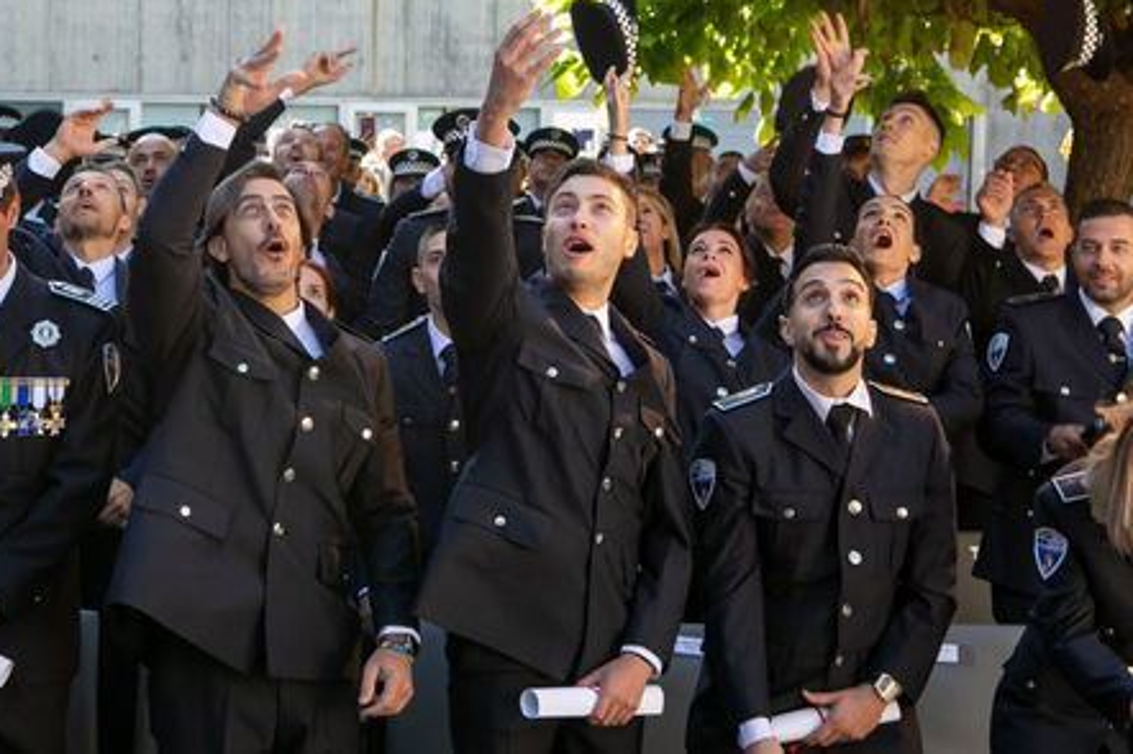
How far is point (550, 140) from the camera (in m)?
11.906
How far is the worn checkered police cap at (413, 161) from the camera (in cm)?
1293.8
